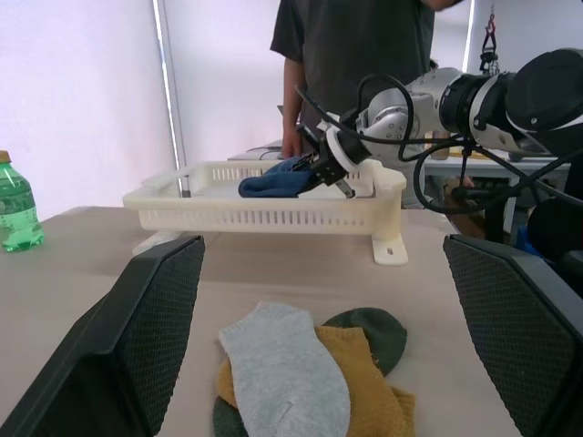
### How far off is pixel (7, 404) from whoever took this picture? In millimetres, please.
274

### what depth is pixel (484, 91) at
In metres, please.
0.32

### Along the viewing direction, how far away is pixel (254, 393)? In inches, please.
10

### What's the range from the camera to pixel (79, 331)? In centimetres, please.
6

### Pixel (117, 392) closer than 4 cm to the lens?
No.

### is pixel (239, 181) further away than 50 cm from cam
Yes.

